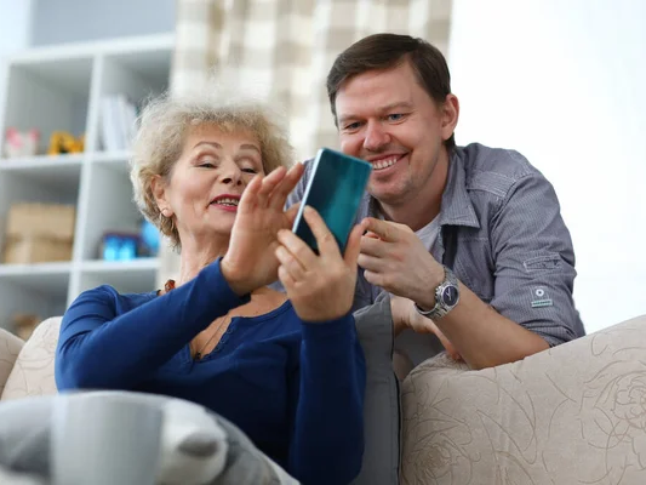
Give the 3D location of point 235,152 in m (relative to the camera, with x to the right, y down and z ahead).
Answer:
(-0.15, -0.16, 1.57)

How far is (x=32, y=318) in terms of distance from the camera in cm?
380

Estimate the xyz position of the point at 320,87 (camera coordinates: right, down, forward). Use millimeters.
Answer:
(-9, -564, 3273)

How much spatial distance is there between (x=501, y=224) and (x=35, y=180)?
2.81 metres

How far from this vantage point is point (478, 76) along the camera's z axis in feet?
10.9

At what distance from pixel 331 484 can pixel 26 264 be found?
2.77 m

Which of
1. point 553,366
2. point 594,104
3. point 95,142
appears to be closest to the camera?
point 553,366

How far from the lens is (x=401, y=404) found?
145 cm

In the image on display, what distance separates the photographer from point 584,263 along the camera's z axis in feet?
9.97

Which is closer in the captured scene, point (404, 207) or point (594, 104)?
point (404, 207)

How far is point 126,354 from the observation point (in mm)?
1208

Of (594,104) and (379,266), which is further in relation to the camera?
(594,104)

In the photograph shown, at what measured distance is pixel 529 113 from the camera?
321 centimetres

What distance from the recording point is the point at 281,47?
349 centimetres

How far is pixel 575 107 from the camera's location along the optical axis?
3.15 metres

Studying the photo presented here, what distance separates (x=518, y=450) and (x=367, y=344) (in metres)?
0.28

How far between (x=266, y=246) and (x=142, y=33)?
3191mm

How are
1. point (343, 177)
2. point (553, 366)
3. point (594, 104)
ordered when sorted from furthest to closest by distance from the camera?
point (594, 104) → point (553, 366) → point (343, 177)

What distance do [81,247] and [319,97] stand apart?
1.19 metres

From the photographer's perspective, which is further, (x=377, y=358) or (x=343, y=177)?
(x=377, y=358)

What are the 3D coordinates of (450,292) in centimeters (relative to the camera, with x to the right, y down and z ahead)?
(21, 8, 149)

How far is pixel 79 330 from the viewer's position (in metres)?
1.33

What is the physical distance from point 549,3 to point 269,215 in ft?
8.02
